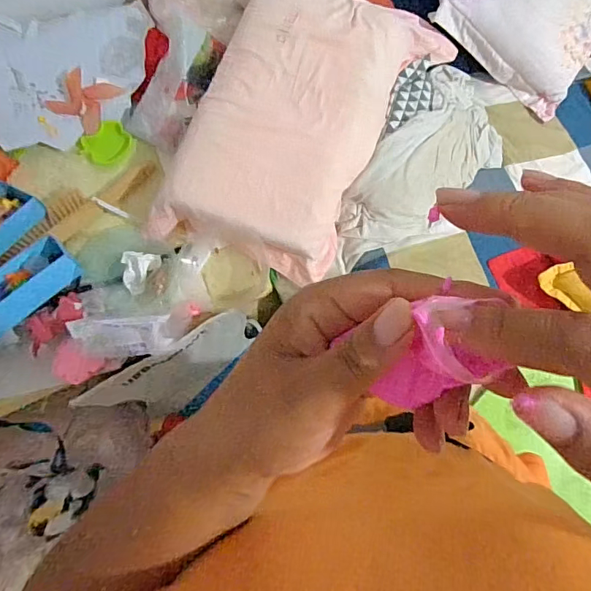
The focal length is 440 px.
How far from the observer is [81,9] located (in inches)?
40.75

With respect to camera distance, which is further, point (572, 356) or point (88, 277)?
point (88, 277)

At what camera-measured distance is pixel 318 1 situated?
2.805 feet

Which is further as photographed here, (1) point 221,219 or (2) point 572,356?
(1) point 221,219

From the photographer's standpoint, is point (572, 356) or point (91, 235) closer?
point (572, 356)

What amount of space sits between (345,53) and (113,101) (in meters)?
0.53

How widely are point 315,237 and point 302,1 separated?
0.50 metres

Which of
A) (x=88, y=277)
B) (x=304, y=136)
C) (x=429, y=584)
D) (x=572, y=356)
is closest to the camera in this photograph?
(x=572, y=356)

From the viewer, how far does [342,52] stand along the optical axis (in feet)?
2.79

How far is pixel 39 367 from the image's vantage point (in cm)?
96.3

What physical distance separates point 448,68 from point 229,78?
1.746ft

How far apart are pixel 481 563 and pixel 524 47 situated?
108.3cm

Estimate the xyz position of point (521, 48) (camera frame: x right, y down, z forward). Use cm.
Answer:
(53.5, -58.7, 90.6)

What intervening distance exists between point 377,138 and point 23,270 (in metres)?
0.74

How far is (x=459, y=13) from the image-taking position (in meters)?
0.89

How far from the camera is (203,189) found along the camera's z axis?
0.87 meters

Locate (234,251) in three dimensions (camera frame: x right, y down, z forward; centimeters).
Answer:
(-11.9, -10.0, 94.4)

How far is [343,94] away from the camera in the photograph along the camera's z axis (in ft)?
2.81

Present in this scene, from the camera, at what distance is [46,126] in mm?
1013

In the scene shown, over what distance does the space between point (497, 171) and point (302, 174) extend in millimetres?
477

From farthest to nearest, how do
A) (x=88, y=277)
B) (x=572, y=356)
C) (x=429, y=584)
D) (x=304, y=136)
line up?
(x=88, y=277)
(x=304, y=136)
(x=429, y=584)
(x=572, y=356)

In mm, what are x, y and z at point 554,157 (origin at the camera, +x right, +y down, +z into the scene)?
(621, -332, 945)

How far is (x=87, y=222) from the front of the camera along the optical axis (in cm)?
99.6
